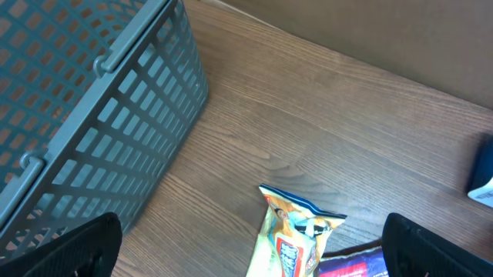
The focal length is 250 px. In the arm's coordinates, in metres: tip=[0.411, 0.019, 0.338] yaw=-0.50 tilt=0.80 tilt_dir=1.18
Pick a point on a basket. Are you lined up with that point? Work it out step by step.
Basket: at (103, 81)
Where the gripper would land if lowered vertically: (267, 227)
Gap right in the image ~ -0.136 m
Gap up in the image ~ 0.119 m
Image right, in the arm's axes = (cos(yaw), sin(yaw)) = (cos(-0.50), sin(-0.50)) = (0.878, -0.479)
Image up, in the arm's axes = (-sin(yaw), cos(yaw)) = (0.479, 0.878)
Move = gap right * image right + gap up * image up = -0.136 * (0.878, -0.479) + 0.119 * (0.479, 0.878) = (-0.062, 0.170) m
Goal = tip + move = (0.411, 0.019) + (-0.062, 0.170) = (0.349, 0.189) m
Length of the move = sqrt((-0.062)**2 + 0.170**2) = 0.181 m
Lined up (within 0.02 m)? 0.181 >= 0.02, so no
